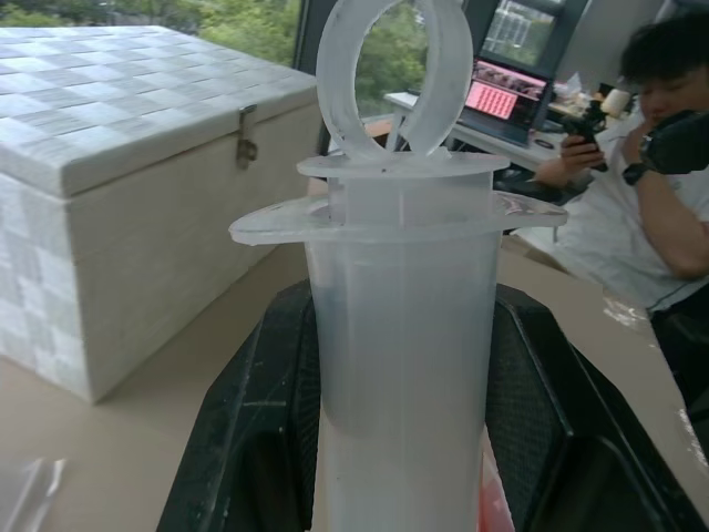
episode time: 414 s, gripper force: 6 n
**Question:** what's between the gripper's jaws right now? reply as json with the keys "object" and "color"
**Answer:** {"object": "plastic syringe", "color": "translucent white"}

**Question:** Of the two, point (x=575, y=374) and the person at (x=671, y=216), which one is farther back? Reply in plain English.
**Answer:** It would be the person at (x=671, y=216).

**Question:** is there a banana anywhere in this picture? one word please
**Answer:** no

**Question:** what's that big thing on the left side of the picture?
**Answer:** it's a white woven-look box with a lid and a metal clasp.

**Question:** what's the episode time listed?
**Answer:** 414 s

